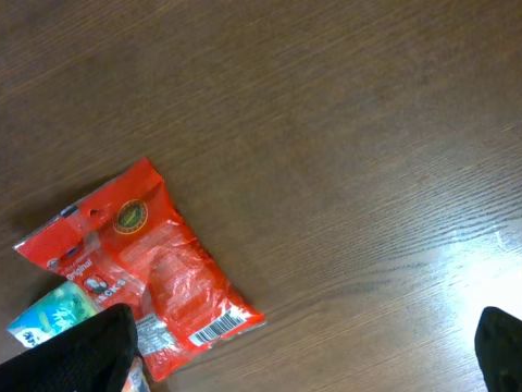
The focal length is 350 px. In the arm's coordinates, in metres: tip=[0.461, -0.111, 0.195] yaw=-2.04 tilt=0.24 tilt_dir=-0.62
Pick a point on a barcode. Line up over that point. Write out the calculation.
Barcode: pixel (232, 320)
Spot straight below the gripper: (297, 191)
Error right in the picture ≈ -0.053 m
Error up in the picture ≈ -0.101 m
Picture right, in the arm's axes = (cos(yaw), sin(yaw)) = (cos(-2.04), sin(-2.04)) = (-0.452, -0.892)
Picture up, in the arm's axes = (-sin(yaw), cos(yaw)) = (0.892, -0.452)
Move = error right × picture right + error up × picture up = -0.053 × (-0.452, -0.892) + (-0.101) × (0.892, -0.452) = (-0.066, 0.093) m
Goal = tip + move = (0.461, -0.111) + (-0.066, 0.093) = (0.395, -0.018) m
Length of the move = √((-0.066)² + 0.093²) = 0.114 m
Already lined up (within 0.02 m)? 0.114 ≥ 0.02, so no
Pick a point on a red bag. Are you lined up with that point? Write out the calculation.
Red bag: pixel (117, 243)
Spot straight below the gripper: (297, 191)
Error right in the picture ≈ -0.135 m
Error up in the picture ≈ -0.034 m
Picture right, in the arm's axes = (cos(yaw), sin(yaw)) = (cos(-2.04), sin(-2.04)) = (-0.452, -0.892)
Picture up, in the arm's axes = (-sin(yaw), cos(yaw)) = (0.892, -0.452)
Move = error right × picture right + error up × picture up = -0.135 × (-0.452, -0.892) + (-0.034) × (0.892, -0.452) = (0.031, 0.136) m
Goal = tip + move = (0.461, -0.111) + (0.031, 0.136) = (0.492, 0.025) m
Length of the move = √(0.031² + 0.136²) = 0.139 m
Lined up (within 0.02 m)? 0.139 ≥ 0.02, so no
